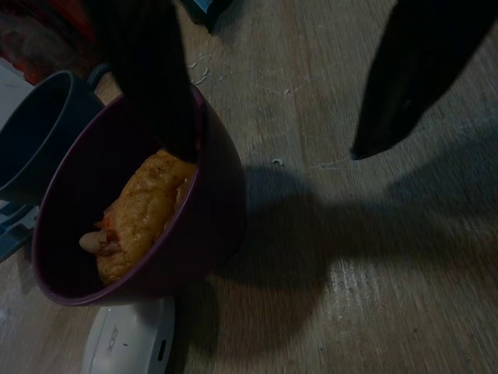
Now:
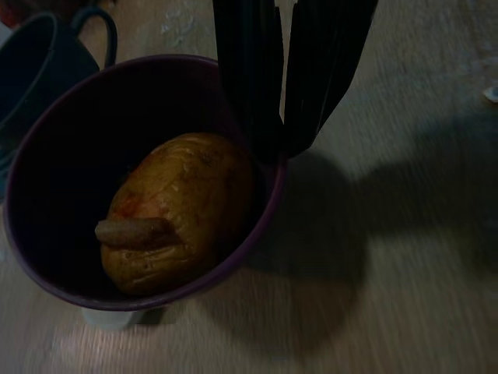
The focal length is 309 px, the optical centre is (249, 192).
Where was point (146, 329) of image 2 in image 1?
out of view
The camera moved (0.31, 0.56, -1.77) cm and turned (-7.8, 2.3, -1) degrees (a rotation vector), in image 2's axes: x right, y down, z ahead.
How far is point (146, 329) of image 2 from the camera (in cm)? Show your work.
In image 1: out of view, so can't triangulate
Depth by eye ≈ 14.8 cm
